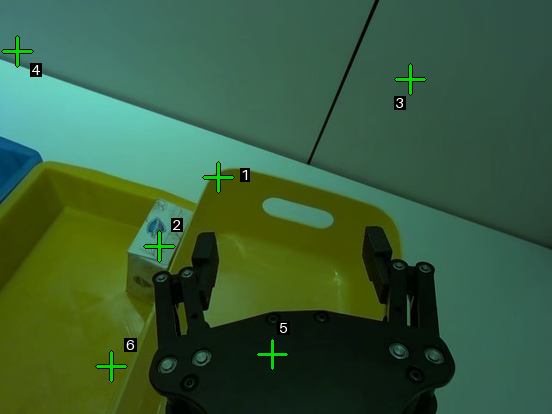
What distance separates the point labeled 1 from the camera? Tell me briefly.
Roughly 325mm from the viewpoint.
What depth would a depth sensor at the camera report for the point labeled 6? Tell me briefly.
It's roughly 308mm from the lens.
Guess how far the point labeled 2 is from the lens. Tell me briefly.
The camera is 279mm from the point labeled 2.
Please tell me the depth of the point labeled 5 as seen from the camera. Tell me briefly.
That's 108mm.
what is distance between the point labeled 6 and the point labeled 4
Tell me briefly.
About 496mm, straight-line.
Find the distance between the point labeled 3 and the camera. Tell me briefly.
Somewhere near 381mm.
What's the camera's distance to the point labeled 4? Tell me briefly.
510mm, roughly.
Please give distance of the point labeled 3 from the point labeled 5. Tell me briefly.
I get 366mm.
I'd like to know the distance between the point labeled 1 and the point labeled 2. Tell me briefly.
It's about 86mm.
